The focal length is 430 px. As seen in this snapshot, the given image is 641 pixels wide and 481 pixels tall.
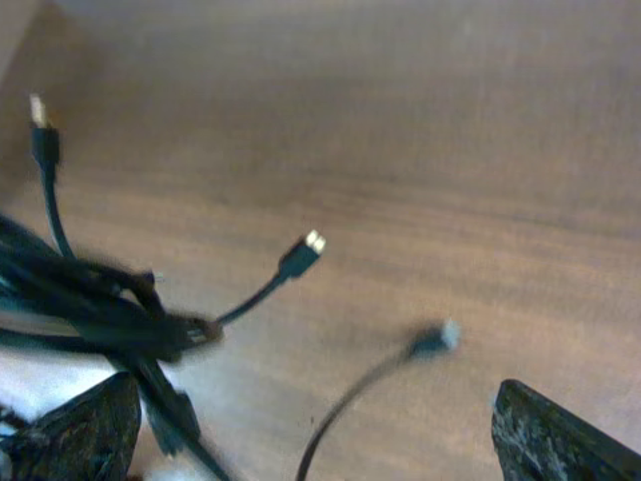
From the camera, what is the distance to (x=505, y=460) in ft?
0.289

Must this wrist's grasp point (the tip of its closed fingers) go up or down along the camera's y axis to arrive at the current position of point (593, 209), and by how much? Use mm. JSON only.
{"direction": "up", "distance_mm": 60}

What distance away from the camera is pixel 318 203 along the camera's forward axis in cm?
46.0

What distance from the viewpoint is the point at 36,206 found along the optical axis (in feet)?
2.213

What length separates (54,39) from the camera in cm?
83.3

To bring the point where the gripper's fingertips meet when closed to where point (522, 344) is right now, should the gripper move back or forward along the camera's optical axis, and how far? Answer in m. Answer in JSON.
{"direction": "forward", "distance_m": 0.245}

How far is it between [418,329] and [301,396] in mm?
125

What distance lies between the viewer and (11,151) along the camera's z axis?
2.502 ft

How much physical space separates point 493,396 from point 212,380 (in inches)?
10.58

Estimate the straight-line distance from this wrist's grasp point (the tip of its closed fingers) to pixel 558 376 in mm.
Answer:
298

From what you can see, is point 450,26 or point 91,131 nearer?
point 450,26

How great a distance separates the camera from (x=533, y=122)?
1.289 feet

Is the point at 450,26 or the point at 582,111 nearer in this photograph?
the point at 582,111

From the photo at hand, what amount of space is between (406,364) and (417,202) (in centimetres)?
15.0

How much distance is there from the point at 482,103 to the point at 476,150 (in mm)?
51

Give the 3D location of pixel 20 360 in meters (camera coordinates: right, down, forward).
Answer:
(-0.402, 0.161, 0.576)

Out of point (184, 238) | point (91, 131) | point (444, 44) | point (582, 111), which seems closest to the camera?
point (582, 111)

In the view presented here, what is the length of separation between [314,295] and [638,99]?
331 mm

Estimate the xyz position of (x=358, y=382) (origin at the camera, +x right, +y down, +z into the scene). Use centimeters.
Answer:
(3.4, 12.6, 38.3)

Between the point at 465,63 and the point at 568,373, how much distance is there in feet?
1.007

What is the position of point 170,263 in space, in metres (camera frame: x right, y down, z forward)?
(-0.180, 0.028, 0.520)

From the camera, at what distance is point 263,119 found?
532mm

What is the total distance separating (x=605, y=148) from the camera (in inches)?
14.18

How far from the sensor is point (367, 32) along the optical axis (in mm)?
508

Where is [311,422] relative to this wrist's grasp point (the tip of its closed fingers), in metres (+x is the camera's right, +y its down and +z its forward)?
(-0.007, 0.129, 0.294)

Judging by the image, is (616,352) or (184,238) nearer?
(616,352)

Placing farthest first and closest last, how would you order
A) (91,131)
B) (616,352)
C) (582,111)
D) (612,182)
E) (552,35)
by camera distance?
(91,131)
(552,35)
(582,111)
(612,182)
(616,352)
